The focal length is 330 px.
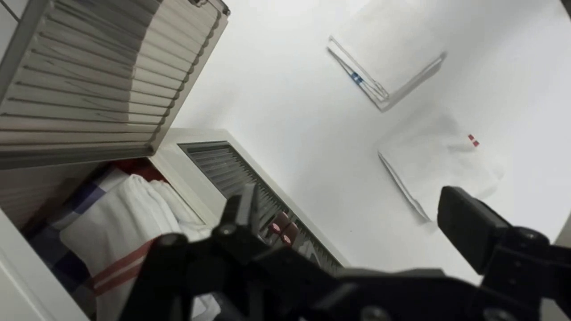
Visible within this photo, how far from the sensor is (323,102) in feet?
2.208

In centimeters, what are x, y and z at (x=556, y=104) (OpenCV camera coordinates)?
(48.2, -10.0, 58.3)

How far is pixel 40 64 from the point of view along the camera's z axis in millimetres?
211

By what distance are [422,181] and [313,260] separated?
0.260m

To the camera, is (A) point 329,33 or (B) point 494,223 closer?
(B) point 494,223

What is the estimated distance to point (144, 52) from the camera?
0.960 feet

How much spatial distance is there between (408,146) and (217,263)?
1.923 feet

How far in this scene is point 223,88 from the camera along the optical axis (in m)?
0.718

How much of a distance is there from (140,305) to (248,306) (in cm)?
3.5

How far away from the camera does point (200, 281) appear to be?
0.110 meters

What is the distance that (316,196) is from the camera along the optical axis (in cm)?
69.3

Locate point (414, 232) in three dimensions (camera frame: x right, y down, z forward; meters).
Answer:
(0.257, 0.144, 0.654)

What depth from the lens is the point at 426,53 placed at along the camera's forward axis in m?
0.609

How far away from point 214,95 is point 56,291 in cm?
58.5

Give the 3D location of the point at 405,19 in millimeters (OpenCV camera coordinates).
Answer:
(225, -266, 617)

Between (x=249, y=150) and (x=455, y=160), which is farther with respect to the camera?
(x=249, y=150)

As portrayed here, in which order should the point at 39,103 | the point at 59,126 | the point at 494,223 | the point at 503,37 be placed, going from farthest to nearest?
the point at 503,37, the point at 59,126, the point at 39,103, the point at 494,223

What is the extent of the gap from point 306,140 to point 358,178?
0.134 meters

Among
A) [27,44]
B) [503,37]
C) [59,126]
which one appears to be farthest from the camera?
[503,37]

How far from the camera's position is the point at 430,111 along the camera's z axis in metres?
0.625

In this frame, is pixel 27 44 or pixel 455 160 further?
pixel 455 160

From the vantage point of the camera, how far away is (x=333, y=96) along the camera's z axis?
0.668 m

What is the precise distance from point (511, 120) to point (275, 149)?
1.478ft
